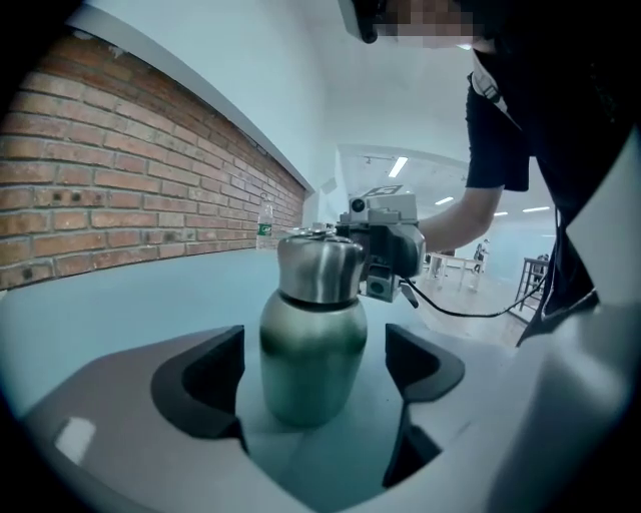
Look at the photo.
the spot at (x=334, y=139) or the plastic bottle at (x=263, y=222) nearer to camera
A. the spot at (x=334, y=139)
B. the plastic bottle at (x=263, y=222)
Answer: B
Where along the depth axis is the spot at (x=364, y=200), counting from the camera?
A. 18 cm
B. 11 cm
Answer: A
distance camera the spot at (x=251, y=197)
A. 86 cm
B. 128 cm
Answer: A
